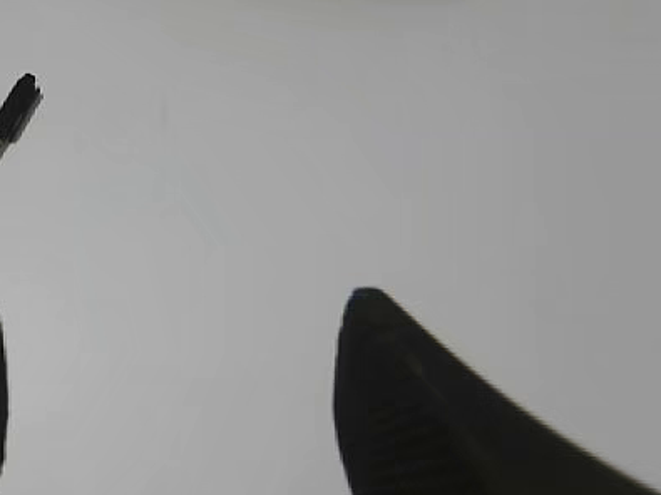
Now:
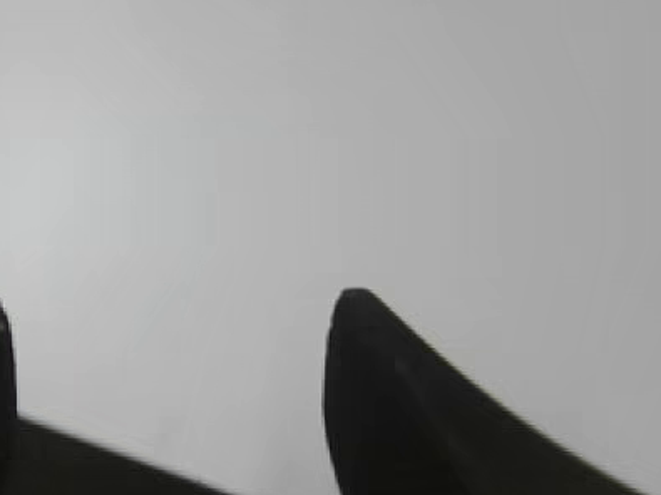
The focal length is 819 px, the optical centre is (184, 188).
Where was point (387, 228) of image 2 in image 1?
[301, 337]
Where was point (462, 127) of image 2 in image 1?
[349, 242]
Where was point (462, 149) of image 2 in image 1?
[353, 260]
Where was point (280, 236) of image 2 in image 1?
[207, 360]
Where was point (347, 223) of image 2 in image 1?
[265, 339]
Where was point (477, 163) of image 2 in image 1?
[368, 269]
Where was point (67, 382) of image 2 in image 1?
out of view
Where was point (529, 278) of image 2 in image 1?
hidden
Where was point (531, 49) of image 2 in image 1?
[393, 171]
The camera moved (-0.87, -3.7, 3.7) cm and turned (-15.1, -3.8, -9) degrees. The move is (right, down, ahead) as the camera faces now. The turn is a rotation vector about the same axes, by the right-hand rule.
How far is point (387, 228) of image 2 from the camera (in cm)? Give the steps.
Match in image 1: (301, 337)
Lens distortion: small
With the camera's turn undone = (301, 337) rotated by (15.1, 3.8, 9) degrees = (347, 141)
Parallax in y = 141 − 228 = -87 px
Pixels from centre = 141 − 188 = -47 px
Depth = (focal length × move down − pixels from centre × move ahead) / parallax = (819 × (-3.7) − (-47) × 3.7) / (-87) = (-3030.3 − (-173.9)) / (-87) = -2856.4 / (-87) = 32.8 cm
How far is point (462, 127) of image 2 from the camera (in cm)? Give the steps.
Match in image 1: (349, 242)
Lens distortion: small
With the camera's turn undone = (349, 242) rotated by (15.1, 3.8, 9) degrees = (416, 55)
Parallax in y = 55 − 127 = -72 px
Pixels from centre = 55 − 188 = -133 px
Depth = (focal length × move down − pixels from centre × move ahead) / parallax = (819 × (-3.7) − (-133) × 3.7) / (-72) = (-3030.3 − (-492.1)) / (-72) = -2538.2 / (-72) = 35.3 cm
